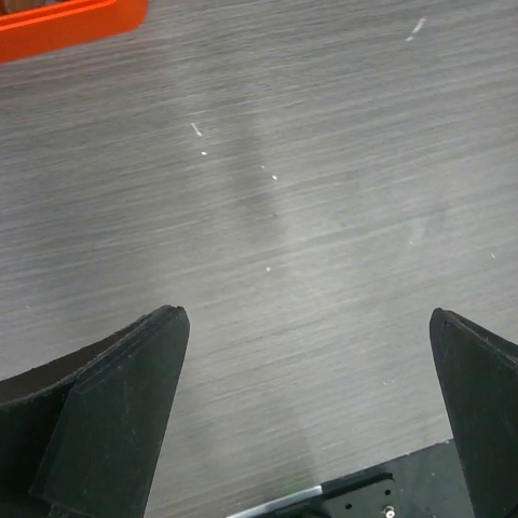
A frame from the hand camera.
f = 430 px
Estimate the left/right move needed to align the gripper with the orange gridded box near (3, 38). (Unit: inches)
left 7.1 in

What is the depth gap between the gripper fingertips and the orange gridded box, along the approach direction only (inches)?
7.1 in

